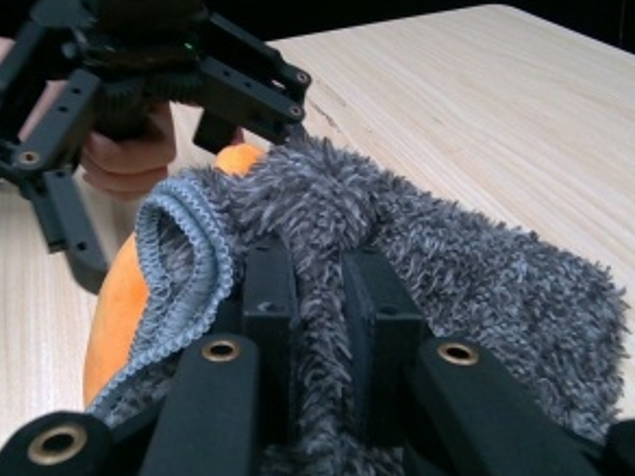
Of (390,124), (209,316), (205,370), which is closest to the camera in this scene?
(205,370)

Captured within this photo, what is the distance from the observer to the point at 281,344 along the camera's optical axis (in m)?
0.072

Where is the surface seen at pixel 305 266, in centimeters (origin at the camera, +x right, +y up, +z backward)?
(-0.3, -0.6, -9.5)

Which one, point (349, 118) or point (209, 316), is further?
point (349, 118)

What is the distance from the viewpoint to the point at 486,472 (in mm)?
50

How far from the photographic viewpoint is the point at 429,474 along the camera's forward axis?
64 mm

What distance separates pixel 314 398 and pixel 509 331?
44mm

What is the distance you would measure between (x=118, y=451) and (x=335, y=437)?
3.6 centimetres

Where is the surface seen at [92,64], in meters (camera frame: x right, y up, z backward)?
(-0.086, 0.067, -0.173)

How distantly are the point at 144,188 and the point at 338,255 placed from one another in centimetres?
16.8

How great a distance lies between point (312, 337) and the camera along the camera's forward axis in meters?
0.087

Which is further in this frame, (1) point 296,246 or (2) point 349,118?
(2) point 349,118

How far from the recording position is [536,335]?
0.102 meters

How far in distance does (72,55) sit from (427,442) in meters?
0.182

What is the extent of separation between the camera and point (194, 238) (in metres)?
0.093

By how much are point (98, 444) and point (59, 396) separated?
7.33 inches

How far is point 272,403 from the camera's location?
74 mm

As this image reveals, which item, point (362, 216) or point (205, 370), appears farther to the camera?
point (362, 216)

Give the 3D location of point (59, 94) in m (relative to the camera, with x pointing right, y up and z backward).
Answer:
(-0.094, 0.053, -0.163)

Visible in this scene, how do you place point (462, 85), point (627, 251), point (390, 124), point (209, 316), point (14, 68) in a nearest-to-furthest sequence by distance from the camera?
point (209, 316) < point (14, 68) < point (627, 251) < point (390, 124) < point (462, 85)

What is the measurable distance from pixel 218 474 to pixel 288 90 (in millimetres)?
199

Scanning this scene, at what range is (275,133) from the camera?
210mm

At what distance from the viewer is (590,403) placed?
10.1 centimetres
